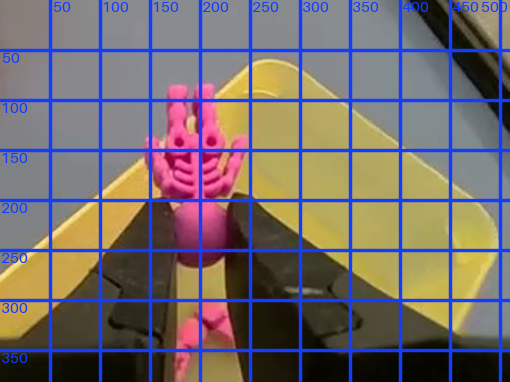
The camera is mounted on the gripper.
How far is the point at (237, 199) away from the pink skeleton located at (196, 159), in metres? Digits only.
0.012
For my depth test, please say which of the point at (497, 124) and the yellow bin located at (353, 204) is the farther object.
point at (497, 124)
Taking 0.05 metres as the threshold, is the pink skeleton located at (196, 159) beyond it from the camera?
yes
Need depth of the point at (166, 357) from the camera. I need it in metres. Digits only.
0.073
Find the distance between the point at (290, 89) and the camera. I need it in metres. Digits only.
0.272
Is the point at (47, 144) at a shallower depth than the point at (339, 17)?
yes
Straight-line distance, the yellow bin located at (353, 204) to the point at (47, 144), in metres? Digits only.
0.153
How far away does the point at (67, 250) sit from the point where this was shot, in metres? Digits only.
0.200
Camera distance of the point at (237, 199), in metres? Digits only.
0.107
